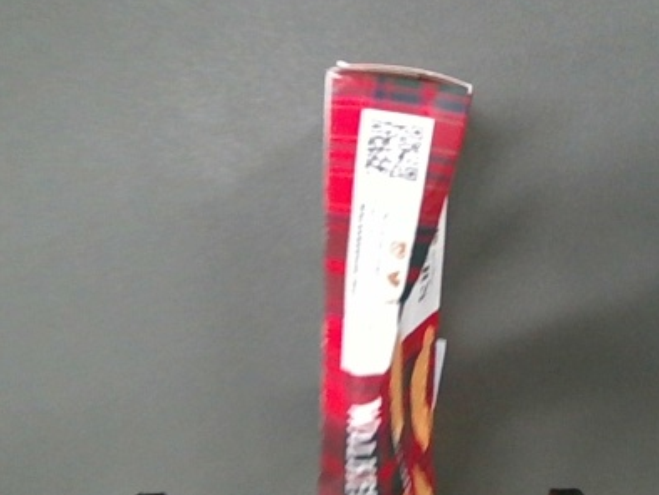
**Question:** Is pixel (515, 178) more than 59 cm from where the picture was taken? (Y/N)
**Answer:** N

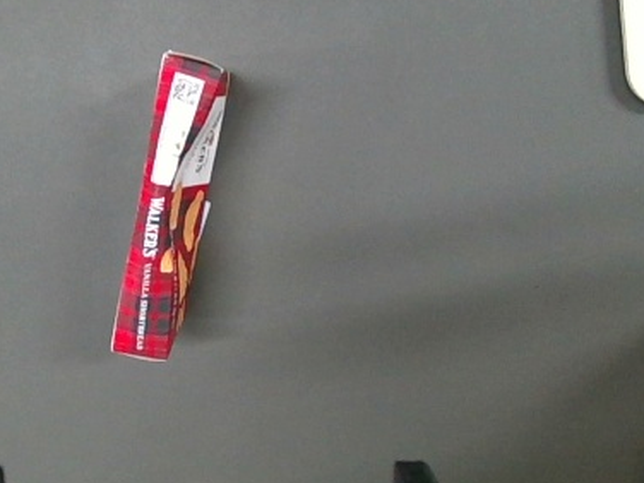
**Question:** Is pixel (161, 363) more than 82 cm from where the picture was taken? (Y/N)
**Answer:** N

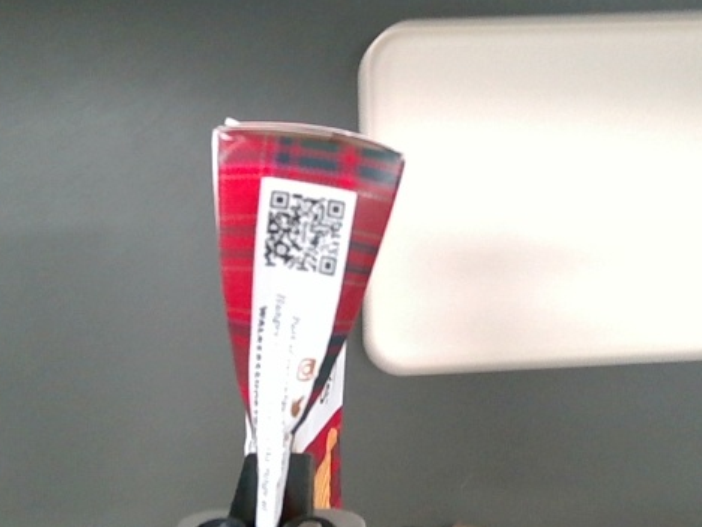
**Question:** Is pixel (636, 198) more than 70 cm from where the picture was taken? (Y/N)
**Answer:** N

